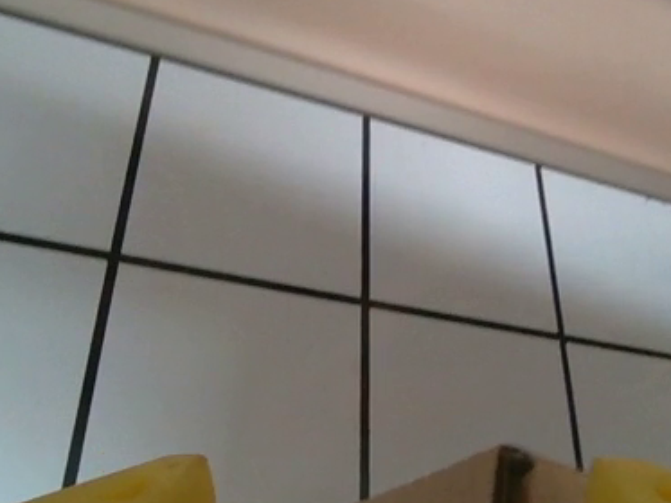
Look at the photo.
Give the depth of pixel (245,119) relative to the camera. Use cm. 31.6
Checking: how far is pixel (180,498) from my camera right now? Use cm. 8.3
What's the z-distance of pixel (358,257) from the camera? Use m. 0.305
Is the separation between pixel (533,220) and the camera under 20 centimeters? No
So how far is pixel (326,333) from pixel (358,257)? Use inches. 1.5
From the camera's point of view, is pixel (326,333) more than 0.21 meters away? Yes
